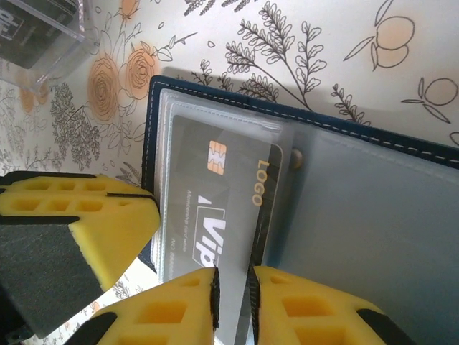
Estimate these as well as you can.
To aim at the grey card at (216, 208), must I shift up or down in what my camera sees? Answer: Needs to go up.
Left of the end effector or right of it, where's the rack at (43, 29)? Answer: My answer: left.
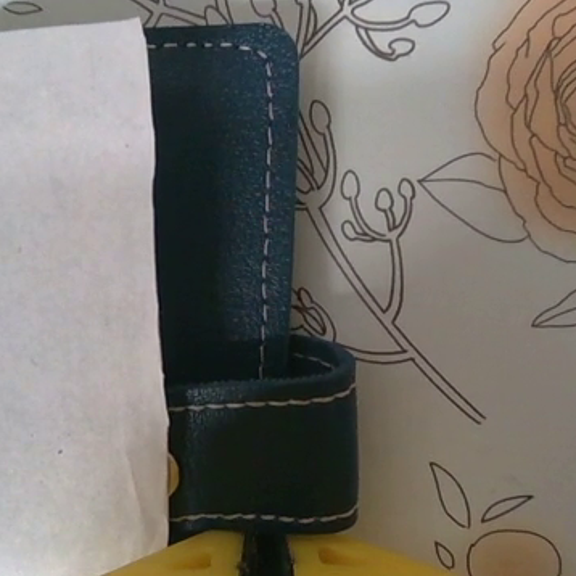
To aim at the small brass-coloured stud at (172, 477), must I shift up or down in what my camera sees? Answer: Needs to go up.
Left of the end effector or right of it, where's the small brass-coloured stud at (172, 477)? Answer: My answer: left.
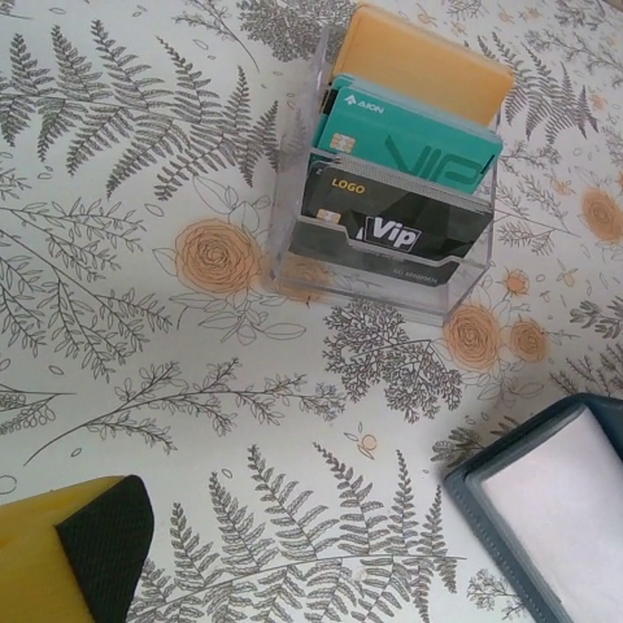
To aim at the yellow credit card, must I shift up or down in what my camera sees? Answer: Needs to go up.
Left of the end effector or right of it, where's the yellow credit card? Answer: My answer: right.
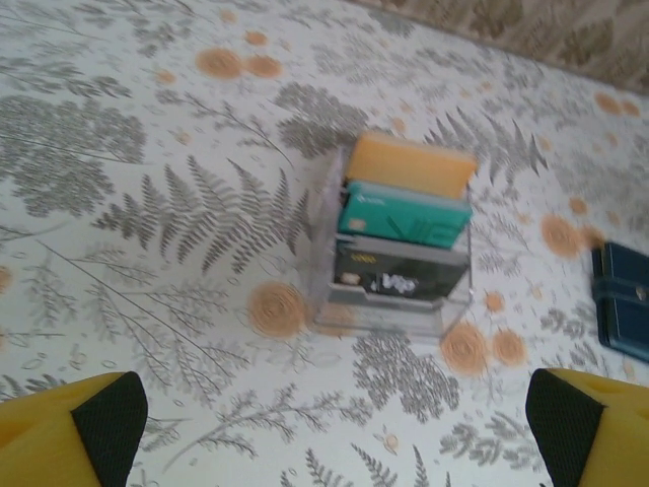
Left of the end effector or right of it, where's the teal card at (406, 214)? Answer: My answer: right.
